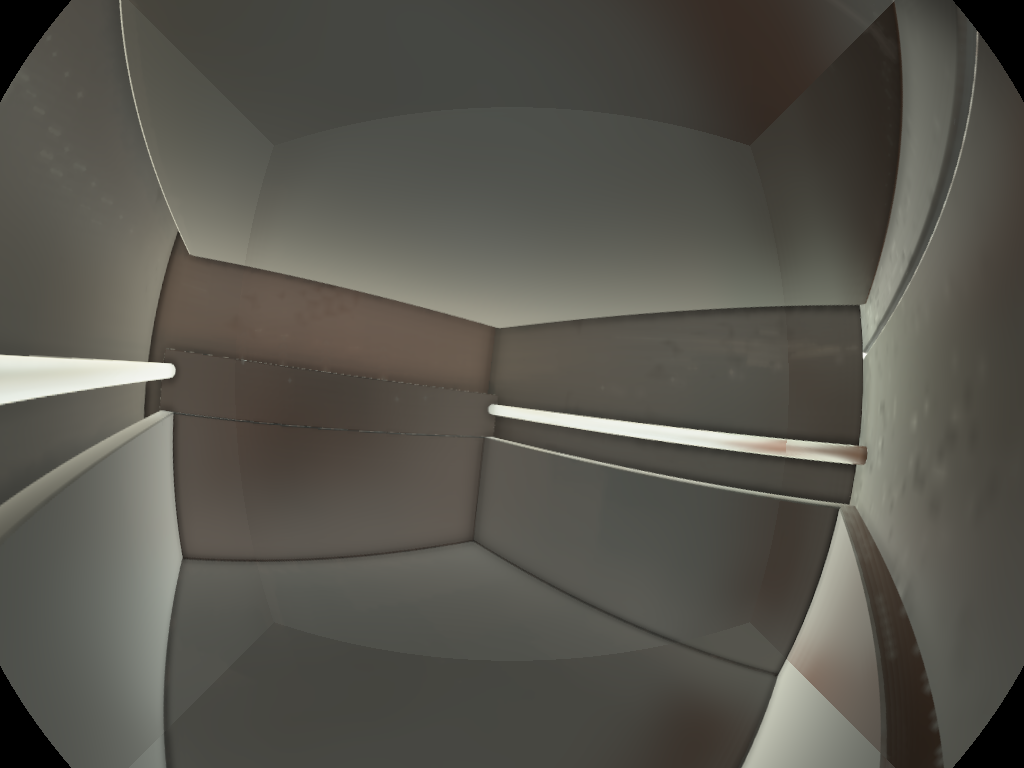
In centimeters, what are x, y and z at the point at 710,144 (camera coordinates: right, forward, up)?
(5.4, 7.0, 6.5)

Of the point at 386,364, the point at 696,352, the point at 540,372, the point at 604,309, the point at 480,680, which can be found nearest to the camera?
the point at 480,680

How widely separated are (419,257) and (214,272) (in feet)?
0.613

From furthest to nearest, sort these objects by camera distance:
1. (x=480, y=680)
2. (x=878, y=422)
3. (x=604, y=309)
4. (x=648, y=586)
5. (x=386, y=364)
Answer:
(x=386, y=364) → (x=604, y=309) → (x=648, y=586) → (x=480, y=680) → (x=878, y=422)

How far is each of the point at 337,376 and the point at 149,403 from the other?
0.552ft

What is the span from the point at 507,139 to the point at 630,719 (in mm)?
244

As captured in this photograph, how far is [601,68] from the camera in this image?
0.054 m

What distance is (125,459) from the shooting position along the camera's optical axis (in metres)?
0.080

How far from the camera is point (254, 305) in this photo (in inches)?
8.99

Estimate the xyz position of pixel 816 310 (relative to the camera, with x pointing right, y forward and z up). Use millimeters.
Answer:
(192, 160, 46)

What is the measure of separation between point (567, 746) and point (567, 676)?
5.3 centimetres

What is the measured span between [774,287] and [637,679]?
0.229 m

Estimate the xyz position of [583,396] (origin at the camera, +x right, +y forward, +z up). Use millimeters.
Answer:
(61, 296, -11)

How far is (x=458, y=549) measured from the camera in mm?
315

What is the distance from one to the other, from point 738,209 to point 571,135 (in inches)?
2.56

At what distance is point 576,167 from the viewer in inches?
3.75

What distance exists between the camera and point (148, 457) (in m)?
0.110

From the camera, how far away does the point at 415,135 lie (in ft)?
0.277

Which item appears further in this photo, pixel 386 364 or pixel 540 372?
pixel 540 372

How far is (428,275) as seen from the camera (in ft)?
0.716

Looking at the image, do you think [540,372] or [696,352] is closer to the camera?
[696,352]

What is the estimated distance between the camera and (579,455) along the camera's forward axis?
0.291 m
